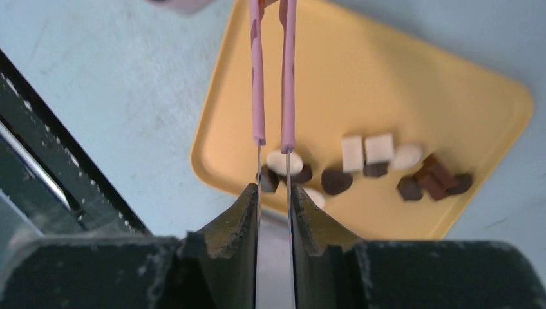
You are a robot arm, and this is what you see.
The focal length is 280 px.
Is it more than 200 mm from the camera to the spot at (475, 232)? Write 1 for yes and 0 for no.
1
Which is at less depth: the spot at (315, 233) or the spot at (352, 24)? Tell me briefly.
The spot at (315, 233), it seems.
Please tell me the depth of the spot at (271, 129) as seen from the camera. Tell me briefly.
Maybe 305 mm.
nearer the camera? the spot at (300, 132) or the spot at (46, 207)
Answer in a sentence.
I'd say the spot at (300, 132).
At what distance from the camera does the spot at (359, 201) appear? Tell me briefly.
Maybe 326 mm.
